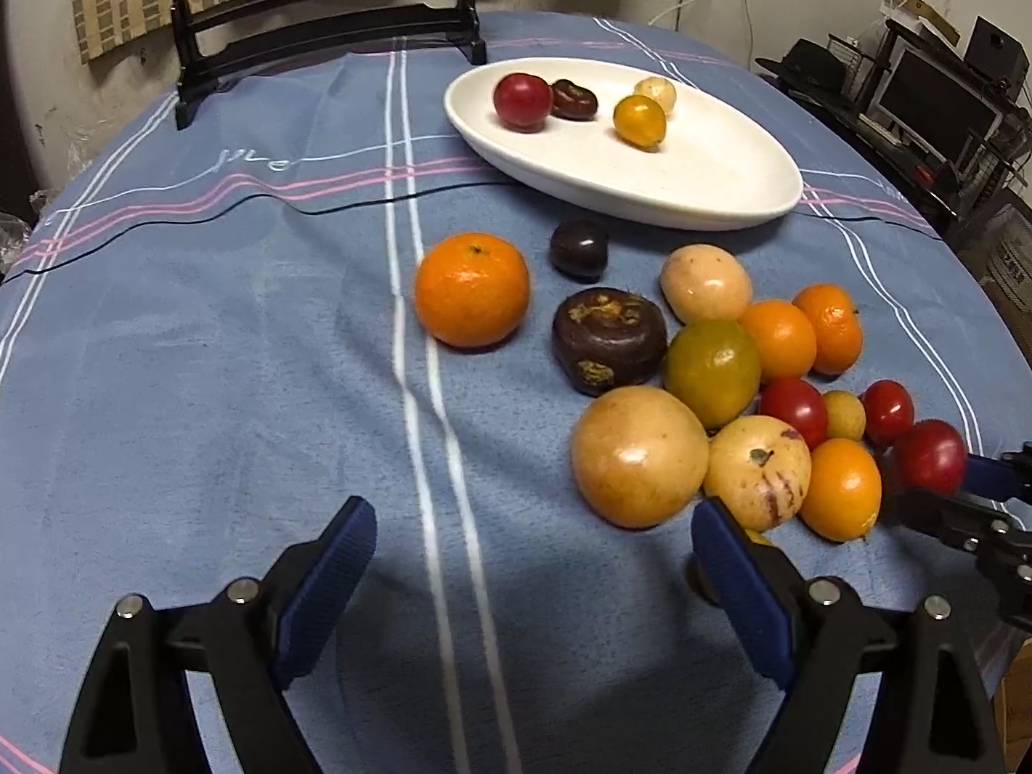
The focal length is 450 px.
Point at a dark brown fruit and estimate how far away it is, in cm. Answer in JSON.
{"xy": [606, 332], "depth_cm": 16.2}
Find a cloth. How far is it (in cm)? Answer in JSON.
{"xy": [167, 406], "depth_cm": 14.4}
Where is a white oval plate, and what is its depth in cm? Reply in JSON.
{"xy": [720, 174], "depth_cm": 28.7}
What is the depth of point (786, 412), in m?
0.152
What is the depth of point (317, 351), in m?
0.162
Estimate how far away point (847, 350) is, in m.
0.174
